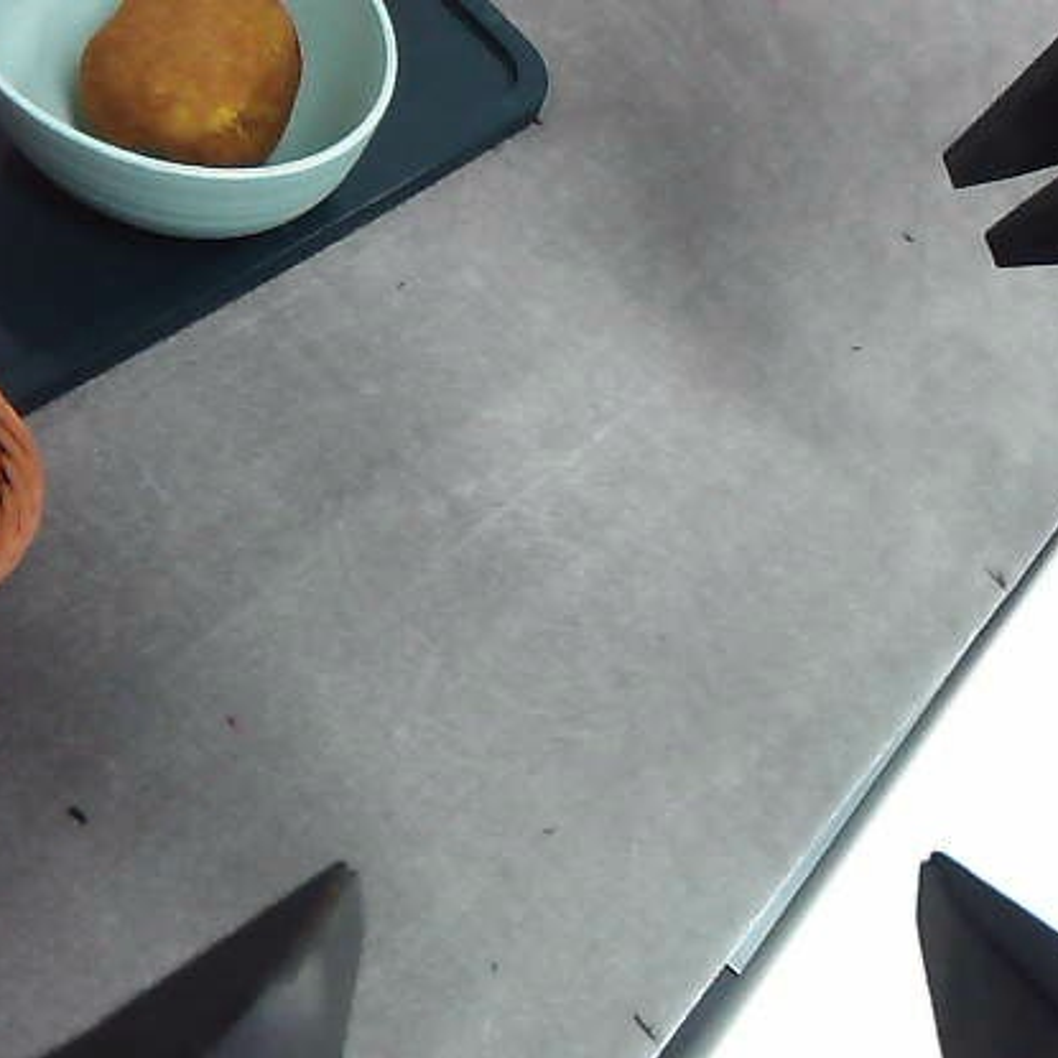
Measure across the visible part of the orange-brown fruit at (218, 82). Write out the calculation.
True span: about 6.2 cm
Edges: (80, 82), (299, 82)
Span in pixels = 299 - 80 = 219 px
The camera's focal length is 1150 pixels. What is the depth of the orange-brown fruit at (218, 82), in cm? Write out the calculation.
Distance from the camera = focal length * true span / span in pixels = 1150 * 6.2 / 219 = 32.6 cm
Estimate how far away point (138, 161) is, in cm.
31.5
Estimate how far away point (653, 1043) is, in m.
0.321
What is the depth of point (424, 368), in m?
0.380
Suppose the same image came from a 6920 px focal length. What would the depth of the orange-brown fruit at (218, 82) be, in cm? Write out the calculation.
Distance from the camera = focal length * true span / span in pixels = 6920 * 6.2 / 219 = 195.9 cm
